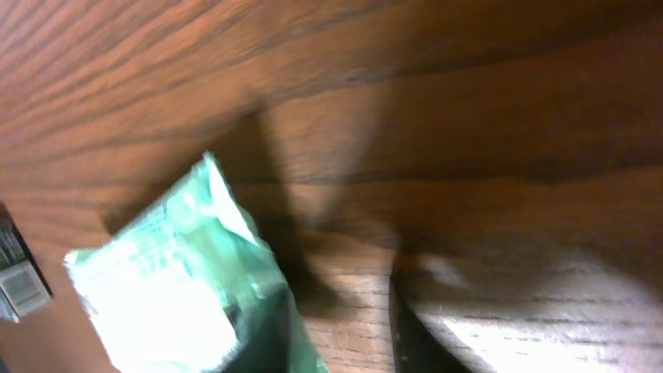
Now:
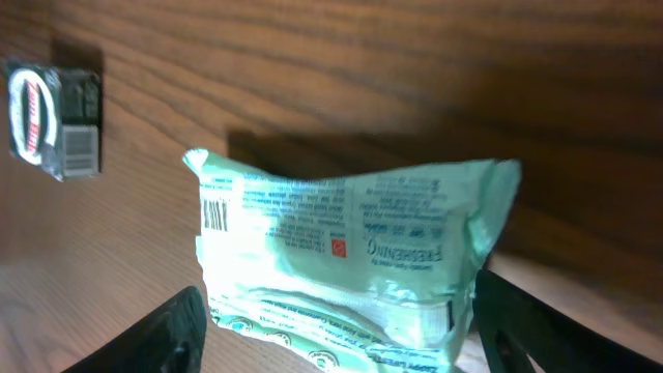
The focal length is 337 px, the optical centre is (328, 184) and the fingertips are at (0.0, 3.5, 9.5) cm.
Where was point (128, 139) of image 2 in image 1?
[51, 261]
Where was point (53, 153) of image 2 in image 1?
[3, 304]
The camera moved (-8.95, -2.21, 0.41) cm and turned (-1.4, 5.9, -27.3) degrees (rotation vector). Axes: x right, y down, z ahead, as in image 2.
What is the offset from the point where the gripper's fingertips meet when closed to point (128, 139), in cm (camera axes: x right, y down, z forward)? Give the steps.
Same point in image 1: (51, 261)
Lens distortion: small
Corrected for the turn = (51, 261) rotated by (1.4, -5.9, 27.3) degrees = (-15, 102)
Disparity in x = -15 - 128 = -143 px
Pixels from centre = -15 - 328 = -343 px
Depth = (focal length · move right - pixels from centre · move ahead) / disparity = (337 · (-8.95) - (-343) · 0.41) / (-143) = (-3016.15 - (-140.63)) / (-143) = -2875.52 / (-143) = 20.1 cm
Right of the camera = (x - centre x) · depth / focal length = (128 - 328) · 20.1 / 337 = -11.9 cm
Down from the camera = (y - centre y) · depth / focal length = (139 - 184) · 20.1 / 337 = -2.7 cm
Offset = (right, down, depth) - fingertips = (-11.9, -2.7, 20.1) - (0.0, 3.5, 9.5) = (-11.9, -6.2, 10.6) cm
Between the fingers? no
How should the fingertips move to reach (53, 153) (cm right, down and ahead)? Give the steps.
Same point in image 1: (3, 304)
Lens distortion: small
Corrected for the turn = (3, 304) rotated by (1.4, -5.9, 27.3) degrees = (-90, 119)
Disparity in x = -90 - 53 = -143 px
Pixels from centre = -90 - 328 = -418 px
Depth = (focal length · move right - pixels from centre · move ahead) / disparity = (337 · (-8.95) - (-418) · 0.41) / (-143) = (-3016.15 - (-171.38)) / (-143) = -2844.77 / (-143) = 19.9 cm
Right of the camera ≈ -16.5 cm
Down from the camera ≈ -1.9 cm
Offset = (right, down, depth) - fingertips = (-16.5, -1.9, 19.9) - (0.0, 3.5, 9.5) = (-16.5, -5.4, 10.4) cm
Between the fingers? no
